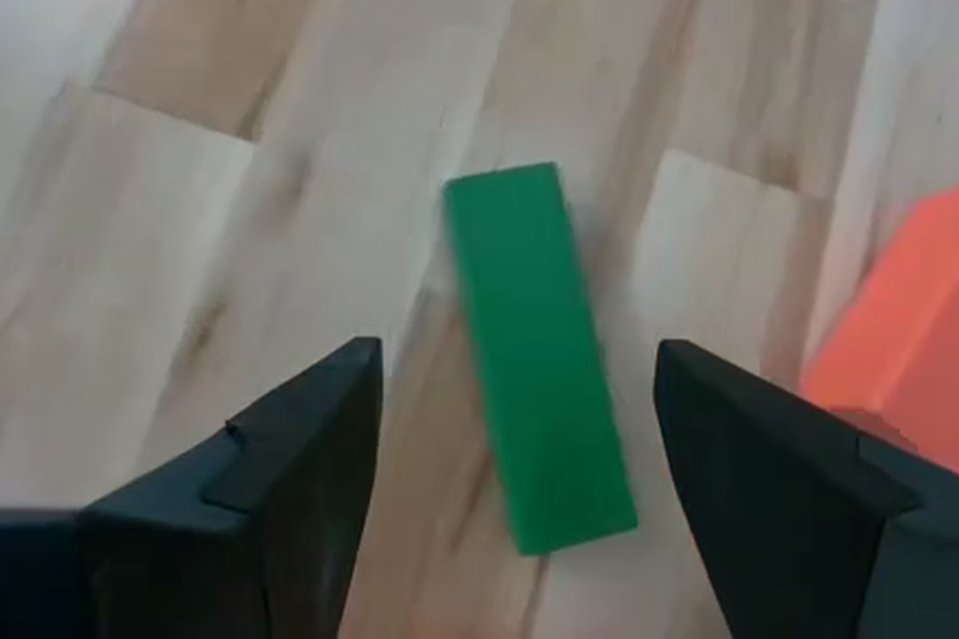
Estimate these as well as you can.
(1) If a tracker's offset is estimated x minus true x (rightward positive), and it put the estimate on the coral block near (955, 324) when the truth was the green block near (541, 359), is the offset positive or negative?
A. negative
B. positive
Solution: B
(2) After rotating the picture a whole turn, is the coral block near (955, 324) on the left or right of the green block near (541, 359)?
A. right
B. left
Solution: A
